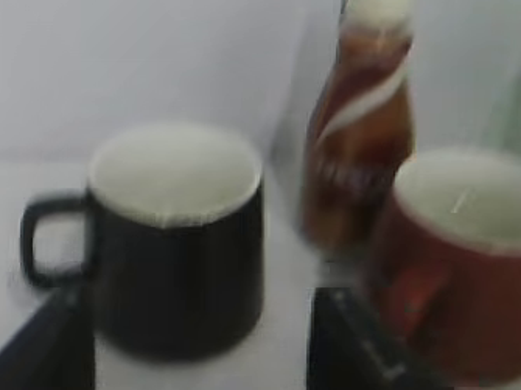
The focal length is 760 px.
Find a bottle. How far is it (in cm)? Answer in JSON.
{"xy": [358, 140], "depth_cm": 39.9}
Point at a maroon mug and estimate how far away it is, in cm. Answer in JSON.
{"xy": [472, 263], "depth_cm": 31.8}
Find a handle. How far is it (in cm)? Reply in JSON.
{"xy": [406, 299], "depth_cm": 31.6}
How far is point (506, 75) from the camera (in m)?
0.502
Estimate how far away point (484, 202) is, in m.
0.375
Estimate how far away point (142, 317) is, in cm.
35.1
